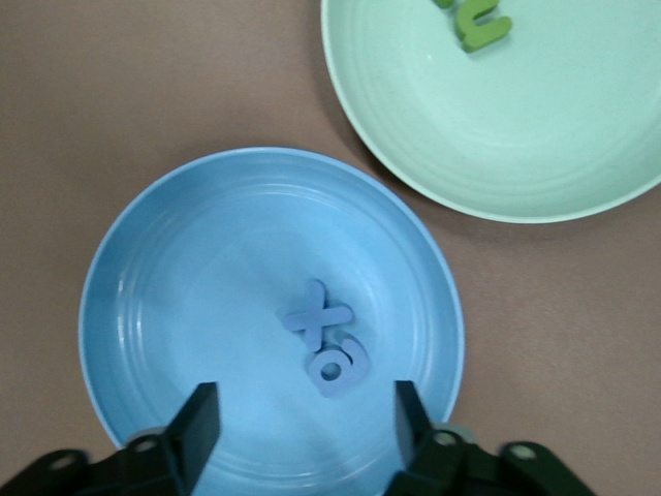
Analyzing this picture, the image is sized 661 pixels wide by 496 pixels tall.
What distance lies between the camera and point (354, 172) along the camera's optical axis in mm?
195

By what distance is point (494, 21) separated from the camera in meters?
0.202

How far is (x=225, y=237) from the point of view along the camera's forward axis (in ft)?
0.745

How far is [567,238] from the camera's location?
221mm

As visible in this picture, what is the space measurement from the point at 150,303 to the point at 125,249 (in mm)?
36

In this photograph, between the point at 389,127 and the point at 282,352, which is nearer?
the point at 389,127

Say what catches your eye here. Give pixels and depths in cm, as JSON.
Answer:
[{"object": "blue plate", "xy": [156, 268], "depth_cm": 22.7}]

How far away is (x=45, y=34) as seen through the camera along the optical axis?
0.753 feet

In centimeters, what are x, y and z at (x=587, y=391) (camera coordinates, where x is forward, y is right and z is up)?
(22.6, 14.6, -8.1)

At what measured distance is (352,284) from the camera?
0.226 meters

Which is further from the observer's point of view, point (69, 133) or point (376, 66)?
point (69, 133)

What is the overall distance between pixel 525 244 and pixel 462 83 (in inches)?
3.74

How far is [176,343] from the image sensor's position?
234mm

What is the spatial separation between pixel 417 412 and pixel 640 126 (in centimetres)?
19.6

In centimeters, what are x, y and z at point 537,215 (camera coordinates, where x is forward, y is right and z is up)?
(19.5, 10.1, 1.7)

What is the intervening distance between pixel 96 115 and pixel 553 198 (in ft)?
0.846

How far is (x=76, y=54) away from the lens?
229 millimetres
